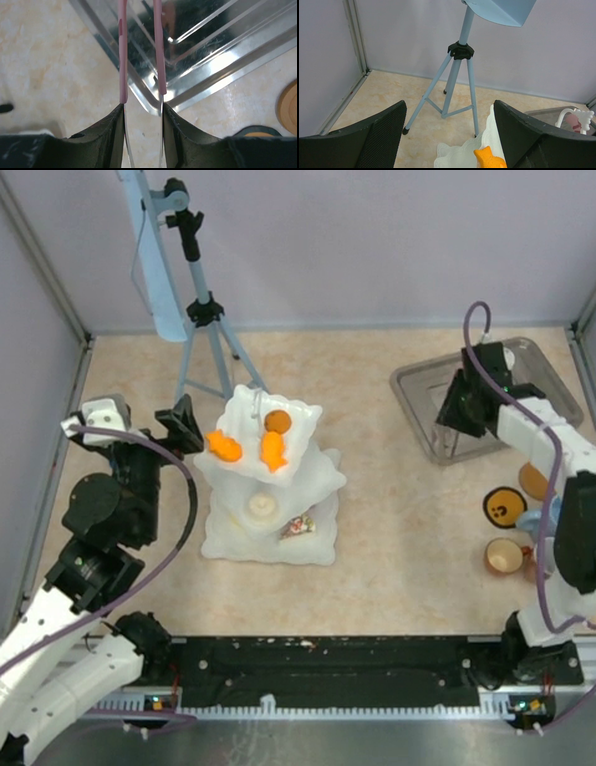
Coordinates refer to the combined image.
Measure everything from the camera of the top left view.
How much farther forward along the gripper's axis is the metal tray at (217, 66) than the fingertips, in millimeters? 73 millimeters.
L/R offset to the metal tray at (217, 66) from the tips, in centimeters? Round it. 10 centimeters to the right.
